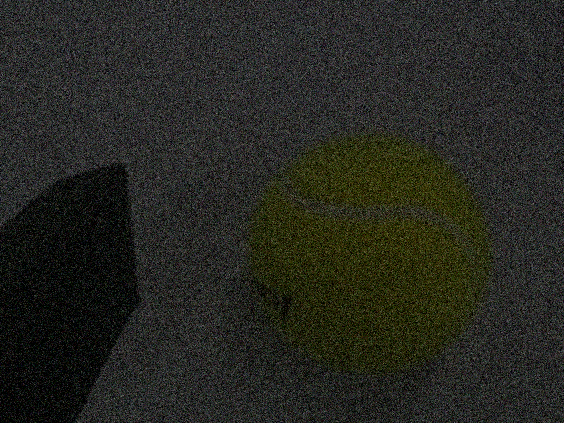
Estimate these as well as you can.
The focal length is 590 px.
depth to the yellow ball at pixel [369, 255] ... 14 cm
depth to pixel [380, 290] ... 14 cm
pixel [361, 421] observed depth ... 18 cm
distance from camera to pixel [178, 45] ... 23 cm
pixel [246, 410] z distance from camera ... 18 cm
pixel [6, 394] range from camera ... 7 cm
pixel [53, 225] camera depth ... 8 cm
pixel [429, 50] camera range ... 25 cm
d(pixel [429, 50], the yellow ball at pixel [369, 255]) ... 15 cm
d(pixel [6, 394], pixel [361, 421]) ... 13 cm
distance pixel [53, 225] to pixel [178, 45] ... 16 cm
